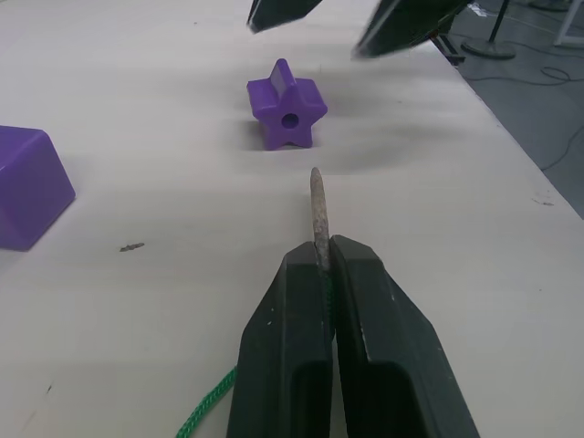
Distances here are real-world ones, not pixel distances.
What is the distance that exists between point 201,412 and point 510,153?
175 millimetres

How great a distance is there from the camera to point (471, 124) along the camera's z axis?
0.19 metres

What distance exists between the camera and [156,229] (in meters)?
0.13

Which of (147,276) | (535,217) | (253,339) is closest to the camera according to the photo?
(253,339)

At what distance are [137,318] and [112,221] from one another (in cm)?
4.5

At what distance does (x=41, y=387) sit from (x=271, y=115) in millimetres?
121

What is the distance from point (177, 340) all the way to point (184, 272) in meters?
0.02

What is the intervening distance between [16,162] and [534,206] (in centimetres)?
18.7

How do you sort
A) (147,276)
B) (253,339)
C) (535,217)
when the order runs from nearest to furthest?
(253,339), (147,276), (535,217)

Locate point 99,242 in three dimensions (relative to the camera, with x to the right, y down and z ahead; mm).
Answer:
(-66, 8, 122)

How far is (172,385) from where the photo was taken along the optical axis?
87 millimetres

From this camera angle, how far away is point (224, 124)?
18.3 cm

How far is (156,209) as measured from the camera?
5.28 inches

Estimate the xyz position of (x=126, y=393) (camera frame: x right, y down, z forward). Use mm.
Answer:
(-40, 42, 85)

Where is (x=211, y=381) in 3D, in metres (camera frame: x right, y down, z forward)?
(-0.020, 0.040, 0.088)

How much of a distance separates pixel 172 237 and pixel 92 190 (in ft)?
0.15

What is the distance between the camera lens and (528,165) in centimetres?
16.7

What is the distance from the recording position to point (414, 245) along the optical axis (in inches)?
4.91

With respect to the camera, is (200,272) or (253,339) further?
(200,272)

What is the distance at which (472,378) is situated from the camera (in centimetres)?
9.1

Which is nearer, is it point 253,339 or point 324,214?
point 253,339

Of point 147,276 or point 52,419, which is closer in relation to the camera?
point 52,419

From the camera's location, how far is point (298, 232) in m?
0.13
